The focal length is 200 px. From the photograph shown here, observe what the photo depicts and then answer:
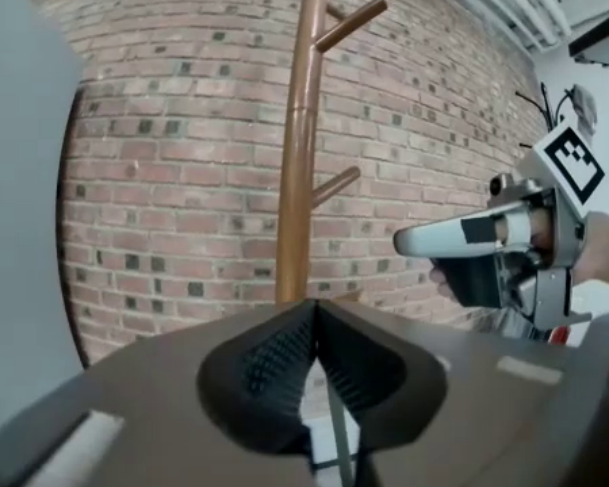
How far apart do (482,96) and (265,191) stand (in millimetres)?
1078

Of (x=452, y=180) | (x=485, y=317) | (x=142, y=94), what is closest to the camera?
(x=142, y=94)

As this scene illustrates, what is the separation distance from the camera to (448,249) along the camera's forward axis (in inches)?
5.24

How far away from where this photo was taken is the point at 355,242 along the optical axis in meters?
0.581

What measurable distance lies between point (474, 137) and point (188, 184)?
105.8cm

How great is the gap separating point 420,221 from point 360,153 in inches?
12.11

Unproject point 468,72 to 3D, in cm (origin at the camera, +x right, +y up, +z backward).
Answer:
(76.2, 75.1, -55.7)

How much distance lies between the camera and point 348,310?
0.099 m

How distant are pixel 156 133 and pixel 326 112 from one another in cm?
46.4

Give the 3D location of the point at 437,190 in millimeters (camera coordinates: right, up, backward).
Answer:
(468, 173, -614)

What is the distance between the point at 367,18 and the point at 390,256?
60.0 cm

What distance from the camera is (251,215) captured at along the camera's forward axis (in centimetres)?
50.6

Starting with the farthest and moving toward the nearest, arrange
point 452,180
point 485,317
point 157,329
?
point 485,317
point 452,180
point 157,329

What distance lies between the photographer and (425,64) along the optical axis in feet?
1.673

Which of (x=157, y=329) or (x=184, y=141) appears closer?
(x=184, y=141)

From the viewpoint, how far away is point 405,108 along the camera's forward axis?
20.89 inches

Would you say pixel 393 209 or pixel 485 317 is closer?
pixel 393 209

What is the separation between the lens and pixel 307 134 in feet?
0.578

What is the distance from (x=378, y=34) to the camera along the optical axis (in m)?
0.453

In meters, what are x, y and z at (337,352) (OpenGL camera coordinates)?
(0.015, -0.053, -0.095)

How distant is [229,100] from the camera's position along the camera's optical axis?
431mm

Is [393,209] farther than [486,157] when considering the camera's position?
No

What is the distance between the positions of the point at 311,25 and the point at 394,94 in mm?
521
